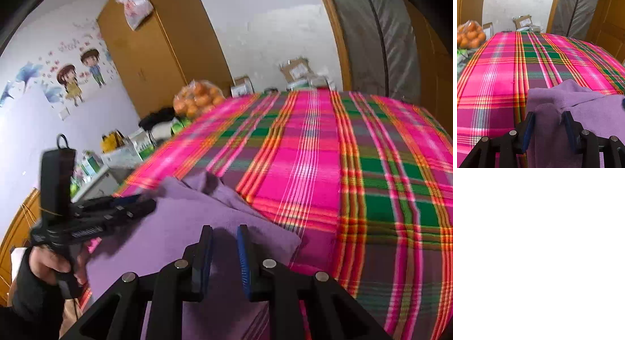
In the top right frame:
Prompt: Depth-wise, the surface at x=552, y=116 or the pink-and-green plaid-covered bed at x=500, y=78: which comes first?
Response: surface at x=552, y=116

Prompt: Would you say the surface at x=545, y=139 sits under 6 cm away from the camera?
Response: No.

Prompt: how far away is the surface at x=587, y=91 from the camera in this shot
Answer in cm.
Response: 15.2

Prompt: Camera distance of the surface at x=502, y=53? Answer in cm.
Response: 27.3

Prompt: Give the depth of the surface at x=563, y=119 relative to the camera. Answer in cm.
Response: 10.4

